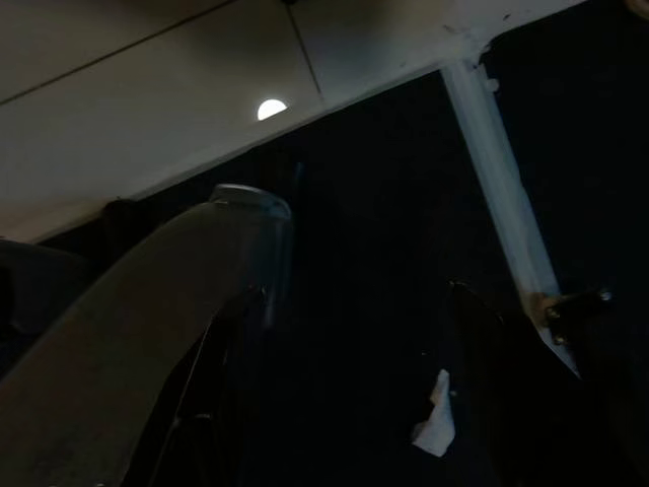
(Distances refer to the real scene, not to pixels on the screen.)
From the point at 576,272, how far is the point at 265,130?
1.711 ft

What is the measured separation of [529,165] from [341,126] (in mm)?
289

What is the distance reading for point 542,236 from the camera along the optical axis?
0.61m

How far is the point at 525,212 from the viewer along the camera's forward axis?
0.61 metres

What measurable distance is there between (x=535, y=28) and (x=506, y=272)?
361mm

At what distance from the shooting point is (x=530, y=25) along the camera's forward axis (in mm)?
596

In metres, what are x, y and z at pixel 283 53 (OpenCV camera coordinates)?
(-0.065, -0.289, 0.637)

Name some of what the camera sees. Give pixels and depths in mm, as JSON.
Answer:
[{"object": "small white scrap", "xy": [436, 425], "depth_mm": 623}]

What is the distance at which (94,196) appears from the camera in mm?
656

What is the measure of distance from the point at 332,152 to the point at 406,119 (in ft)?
0.40

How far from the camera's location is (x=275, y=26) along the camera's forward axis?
25.10 inches

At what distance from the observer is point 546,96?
24.06 inches

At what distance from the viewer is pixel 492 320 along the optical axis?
0.09 m

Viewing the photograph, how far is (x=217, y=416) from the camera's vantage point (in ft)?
0.24

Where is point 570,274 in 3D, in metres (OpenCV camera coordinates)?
(0.369, 0.053, 0.615)
